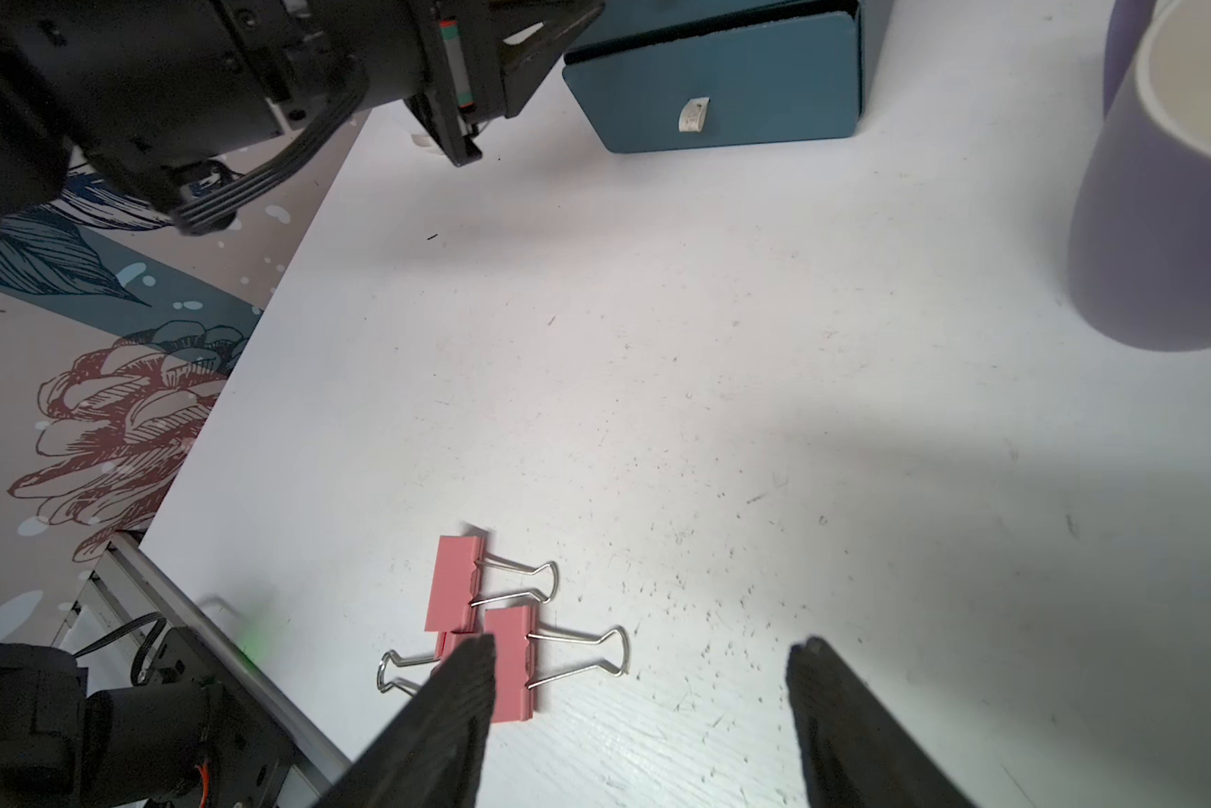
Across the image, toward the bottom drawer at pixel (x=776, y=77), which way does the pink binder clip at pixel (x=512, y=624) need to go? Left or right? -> right
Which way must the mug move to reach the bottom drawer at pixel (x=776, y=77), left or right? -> left
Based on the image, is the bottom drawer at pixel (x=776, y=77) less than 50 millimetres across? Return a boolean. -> false
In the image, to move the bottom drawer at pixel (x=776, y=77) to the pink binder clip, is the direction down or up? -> down
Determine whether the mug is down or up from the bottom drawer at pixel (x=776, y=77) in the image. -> down
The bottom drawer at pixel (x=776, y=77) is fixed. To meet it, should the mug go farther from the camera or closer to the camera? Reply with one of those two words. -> farther
